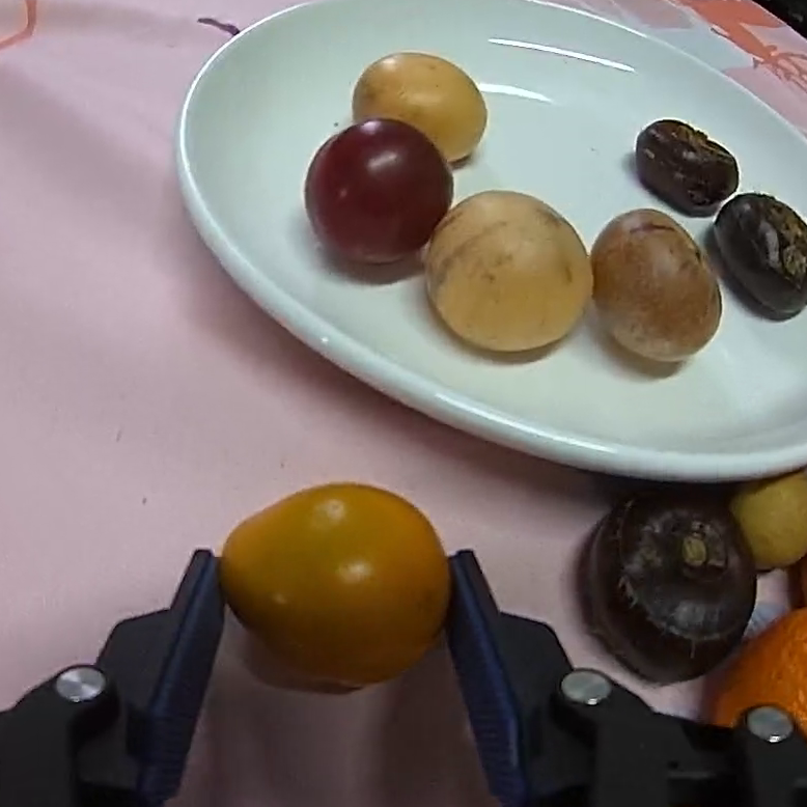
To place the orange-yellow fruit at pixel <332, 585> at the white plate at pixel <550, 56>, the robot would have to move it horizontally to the right in the image.
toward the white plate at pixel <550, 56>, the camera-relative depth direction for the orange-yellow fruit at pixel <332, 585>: farther
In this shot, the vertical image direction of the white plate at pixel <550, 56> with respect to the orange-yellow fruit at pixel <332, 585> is up.
